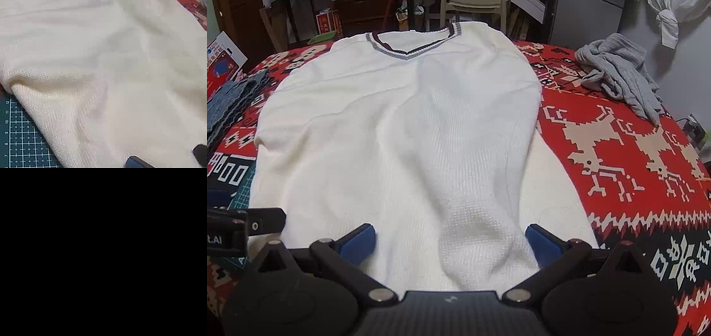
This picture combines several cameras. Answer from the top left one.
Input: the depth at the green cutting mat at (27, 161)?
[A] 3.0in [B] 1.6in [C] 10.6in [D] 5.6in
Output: D
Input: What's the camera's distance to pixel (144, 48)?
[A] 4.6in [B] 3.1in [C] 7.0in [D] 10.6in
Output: D
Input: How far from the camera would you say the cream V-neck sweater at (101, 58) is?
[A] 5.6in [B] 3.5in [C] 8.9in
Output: C
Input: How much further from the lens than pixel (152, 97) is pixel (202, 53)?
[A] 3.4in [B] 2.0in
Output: A
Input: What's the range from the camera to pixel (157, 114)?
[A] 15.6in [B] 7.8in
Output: B
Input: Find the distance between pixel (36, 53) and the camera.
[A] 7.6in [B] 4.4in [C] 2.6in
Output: A
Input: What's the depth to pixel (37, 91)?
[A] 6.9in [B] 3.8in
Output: A
